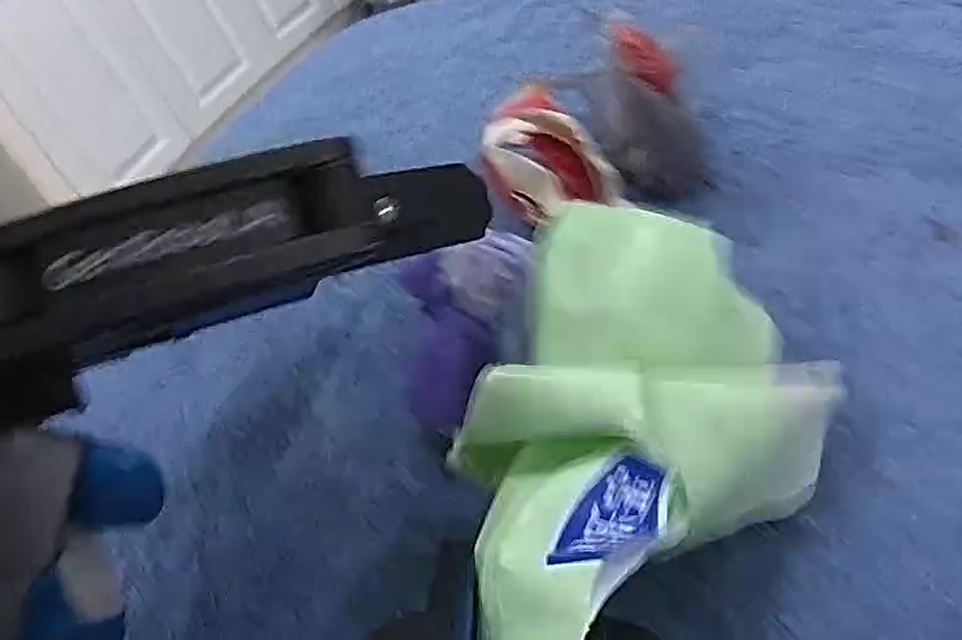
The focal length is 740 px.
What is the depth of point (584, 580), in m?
0.097
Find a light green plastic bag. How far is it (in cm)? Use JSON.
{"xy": [657, 424], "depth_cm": 10.6}
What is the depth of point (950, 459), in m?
0.126
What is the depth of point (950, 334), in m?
0.143
